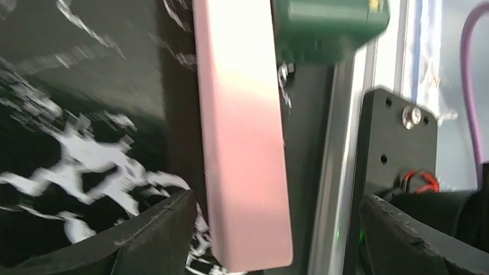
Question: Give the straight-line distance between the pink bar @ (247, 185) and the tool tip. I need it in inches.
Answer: 0.7 in

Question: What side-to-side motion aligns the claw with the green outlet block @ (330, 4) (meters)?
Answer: 0.022 m to the right

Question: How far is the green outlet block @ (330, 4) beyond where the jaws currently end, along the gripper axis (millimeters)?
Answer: 67 mm

